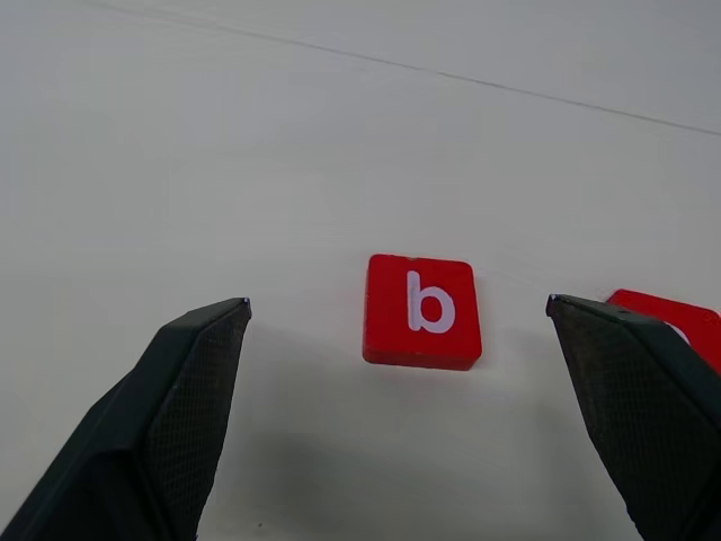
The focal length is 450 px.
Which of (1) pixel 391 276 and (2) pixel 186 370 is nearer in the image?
(2) pixel 186 370

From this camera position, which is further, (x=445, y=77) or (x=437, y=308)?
(x=445, y=77)

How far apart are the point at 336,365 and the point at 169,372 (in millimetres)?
60

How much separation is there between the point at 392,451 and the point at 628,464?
0.172 ft

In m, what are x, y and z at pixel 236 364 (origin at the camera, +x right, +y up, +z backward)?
(-0.025, -0.020, -0.092)

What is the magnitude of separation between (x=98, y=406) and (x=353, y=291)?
0.083m

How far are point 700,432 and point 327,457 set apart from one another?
73mm

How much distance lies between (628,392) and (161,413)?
2.87 inches

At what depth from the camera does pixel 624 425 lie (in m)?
0.074

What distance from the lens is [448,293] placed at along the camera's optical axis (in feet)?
0.405

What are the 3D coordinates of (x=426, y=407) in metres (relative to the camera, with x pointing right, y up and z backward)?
(0.019, -0.036, -0.117)

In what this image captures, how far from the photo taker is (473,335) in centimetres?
11.8

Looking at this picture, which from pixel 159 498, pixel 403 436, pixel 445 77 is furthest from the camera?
pixel 445 77

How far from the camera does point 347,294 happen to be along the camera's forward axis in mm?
133

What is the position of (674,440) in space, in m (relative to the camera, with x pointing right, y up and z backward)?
(0.046, -0.024, -0.063)

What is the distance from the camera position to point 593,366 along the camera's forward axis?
0.276 feet

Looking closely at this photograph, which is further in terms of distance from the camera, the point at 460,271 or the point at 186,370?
the point at 460,271

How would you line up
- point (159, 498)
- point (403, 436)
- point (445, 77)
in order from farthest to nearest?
point (445, 77) > point (403, 436) > point (159, 498)

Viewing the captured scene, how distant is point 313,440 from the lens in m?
0.106

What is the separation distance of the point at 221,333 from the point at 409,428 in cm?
5.8

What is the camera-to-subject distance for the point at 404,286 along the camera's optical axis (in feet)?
0.403

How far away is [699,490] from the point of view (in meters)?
0.058

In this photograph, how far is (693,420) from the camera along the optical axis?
60 millimetres
